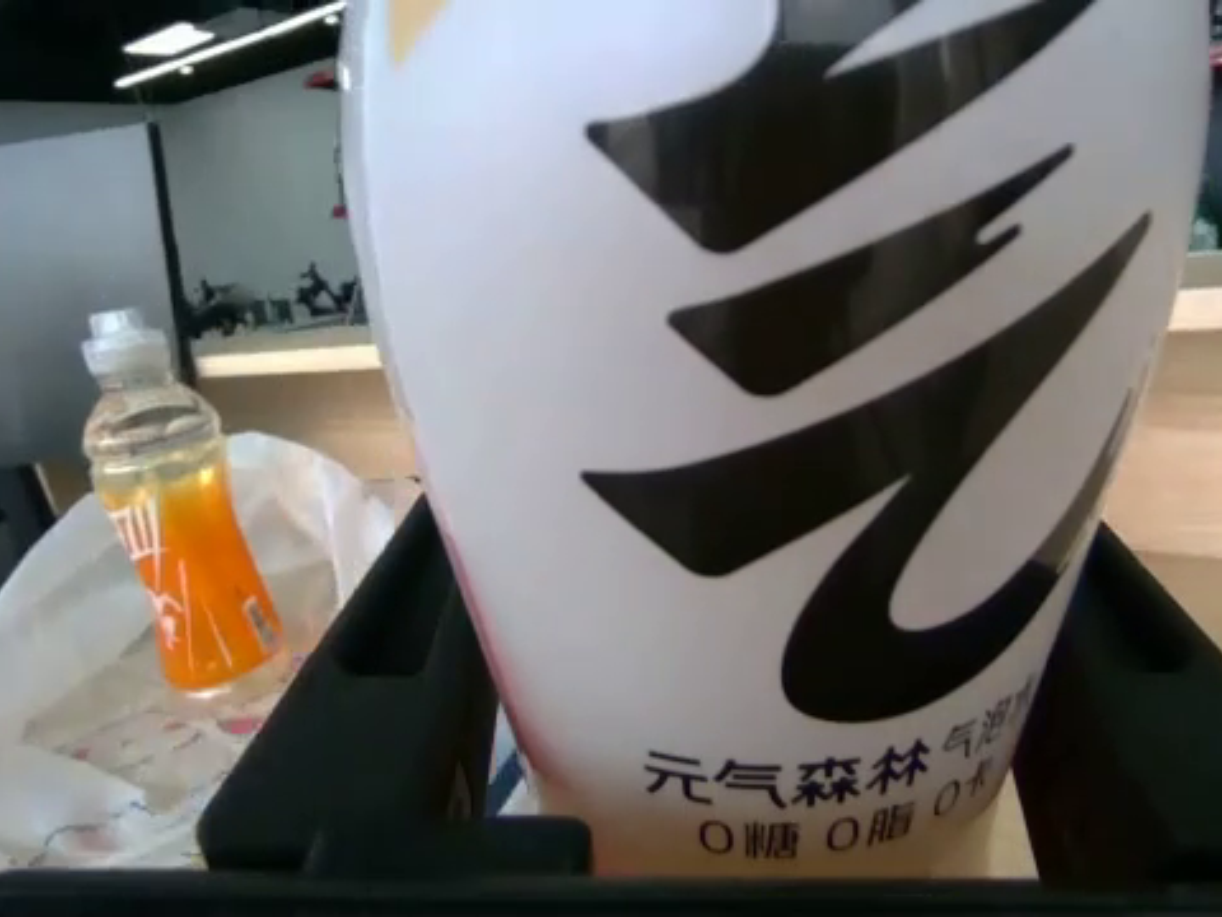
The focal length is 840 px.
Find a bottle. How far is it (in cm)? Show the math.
Position in the image: (156, 447)
Edges: (113, 311), (232, 698)
Apparent span = √((232 - 113)² + (698 - 311)²) = 405 px
Actual span ≈ 22.1 cm
Distance from the camera = focal length × actual span / apparent span = 840 × 22.1 / 405 = 45.8 cm
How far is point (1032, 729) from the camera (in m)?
0.090
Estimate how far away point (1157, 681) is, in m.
0.078
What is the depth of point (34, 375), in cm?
77.0
